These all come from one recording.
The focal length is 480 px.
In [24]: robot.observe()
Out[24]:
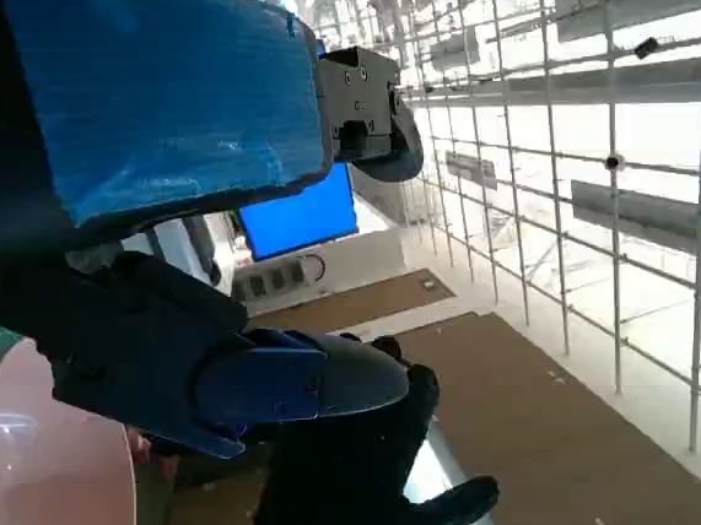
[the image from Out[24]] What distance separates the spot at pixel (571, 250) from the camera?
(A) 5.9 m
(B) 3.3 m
(B)
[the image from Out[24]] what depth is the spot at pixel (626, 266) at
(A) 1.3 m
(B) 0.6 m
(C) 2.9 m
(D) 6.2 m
(C)
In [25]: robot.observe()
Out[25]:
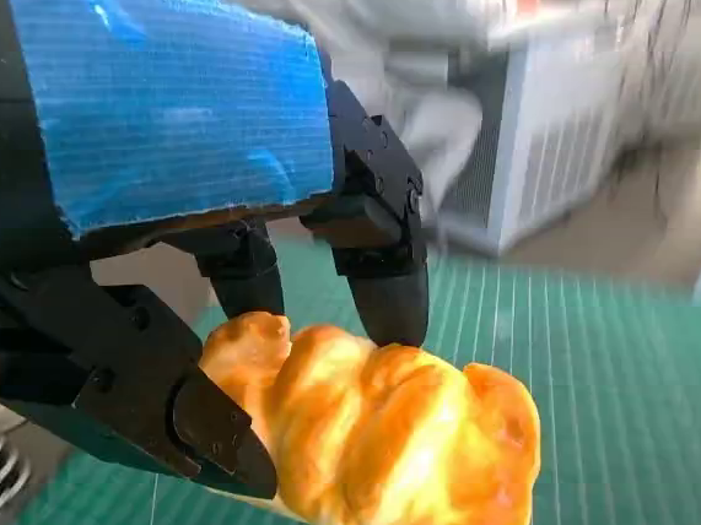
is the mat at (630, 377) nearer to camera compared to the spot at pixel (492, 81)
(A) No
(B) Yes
(B)
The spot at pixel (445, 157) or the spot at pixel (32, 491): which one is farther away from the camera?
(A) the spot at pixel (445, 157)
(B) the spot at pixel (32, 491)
(A)
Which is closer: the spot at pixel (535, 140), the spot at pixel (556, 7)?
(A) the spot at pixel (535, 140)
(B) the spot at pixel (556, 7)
(B)
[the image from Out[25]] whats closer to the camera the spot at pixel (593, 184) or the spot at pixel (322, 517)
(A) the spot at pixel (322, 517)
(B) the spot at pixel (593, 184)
(A)
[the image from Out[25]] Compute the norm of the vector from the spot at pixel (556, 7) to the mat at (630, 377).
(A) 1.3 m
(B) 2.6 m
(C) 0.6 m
(A)
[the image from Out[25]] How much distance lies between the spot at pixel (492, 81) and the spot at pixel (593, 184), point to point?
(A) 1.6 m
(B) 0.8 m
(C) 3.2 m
(B)
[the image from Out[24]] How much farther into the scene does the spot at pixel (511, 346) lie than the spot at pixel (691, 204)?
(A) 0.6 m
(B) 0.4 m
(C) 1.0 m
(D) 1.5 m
(C)
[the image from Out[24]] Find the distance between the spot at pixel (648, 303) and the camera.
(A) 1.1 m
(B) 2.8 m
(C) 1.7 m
(B)
